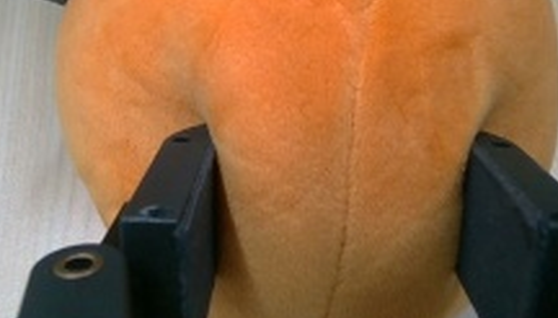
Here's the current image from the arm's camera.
Question: distance from camera to the spot at pixel (505, 146) (inches)? Leave out the unit.
Answer: 3.5

Question: Depth to the spot at pixel (512, 244), please. In inches, please. Leave out the unit.
Answer: 2.9

Question: Let me know the depth of the spot at pixel (422, 65). In inches, please. Leave out the unit.
Answer: 3.2

Question: Say the depth of the spot at pixel (368, 9). In inches, please. Leave out the unit.
Answer: 3.1

